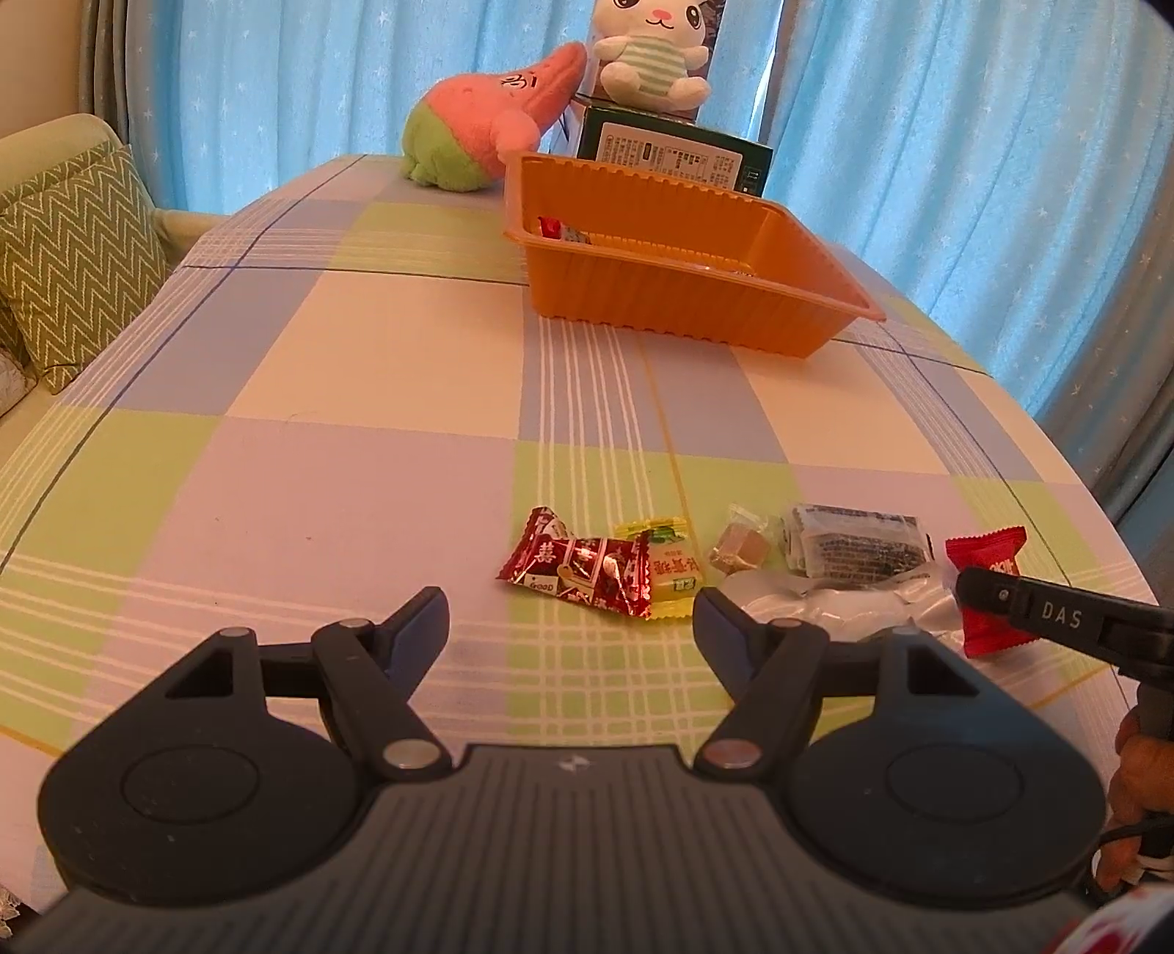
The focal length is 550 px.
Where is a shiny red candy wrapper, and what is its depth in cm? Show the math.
Location: (593, 571)
Edges: (518, 544), (649, 578)
Apparent span = √((649 - 518)² + (578 - 544)²) = 135 px
Real span ≈ 4.8 cm
Distance = focal length × real span / apparent span = 550 × 4.8 / 135 = 19.6 cm
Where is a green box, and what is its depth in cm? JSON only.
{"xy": [601, 130], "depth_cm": 46.0}
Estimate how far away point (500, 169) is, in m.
0.520
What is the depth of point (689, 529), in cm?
23.3
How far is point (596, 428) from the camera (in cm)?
27.3
